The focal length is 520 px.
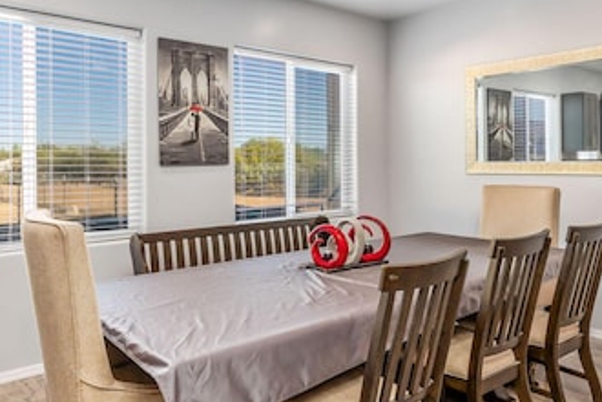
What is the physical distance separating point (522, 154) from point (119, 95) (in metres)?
3.22

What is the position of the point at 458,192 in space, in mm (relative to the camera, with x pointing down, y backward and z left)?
(-92, -4873, -1367)

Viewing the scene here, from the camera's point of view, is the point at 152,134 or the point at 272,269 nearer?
the point at 272,269

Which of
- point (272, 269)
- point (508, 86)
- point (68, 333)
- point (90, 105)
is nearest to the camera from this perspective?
point (68, 333)

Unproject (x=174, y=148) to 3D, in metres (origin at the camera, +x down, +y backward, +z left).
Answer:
(-0.38, -3.61, 0.92)

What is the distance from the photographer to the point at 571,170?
423 cm

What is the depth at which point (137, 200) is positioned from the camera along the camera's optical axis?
3513 millimetres

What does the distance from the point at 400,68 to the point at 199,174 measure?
2.53m

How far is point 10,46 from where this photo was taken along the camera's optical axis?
9.49ft

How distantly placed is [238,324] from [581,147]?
340 cm

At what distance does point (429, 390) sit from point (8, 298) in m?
2.41

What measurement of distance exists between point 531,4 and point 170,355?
162 inches

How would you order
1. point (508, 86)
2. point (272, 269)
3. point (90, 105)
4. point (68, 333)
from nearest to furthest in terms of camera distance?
1. point (68, 333)
2. point (272, 269)
3. point (90, 105)
4. point (508, 86)

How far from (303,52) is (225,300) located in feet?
10.0

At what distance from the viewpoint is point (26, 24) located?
2.95 m

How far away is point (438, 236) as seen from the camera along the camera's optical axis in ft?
12.7

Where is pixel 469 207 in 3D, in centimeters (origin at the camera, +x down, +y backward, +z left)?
(4, -481, -144)

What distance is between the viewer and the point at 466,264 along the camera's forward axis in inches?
69.6

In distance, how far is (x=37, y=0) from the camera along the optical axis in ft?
9.57

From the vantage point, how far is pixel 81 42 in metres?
3.20

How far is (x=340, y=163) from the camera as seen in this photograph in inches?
200

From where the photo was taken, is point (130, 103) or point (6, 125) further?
point (130, 103)

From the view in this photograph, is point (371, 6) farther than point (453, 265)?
Yes
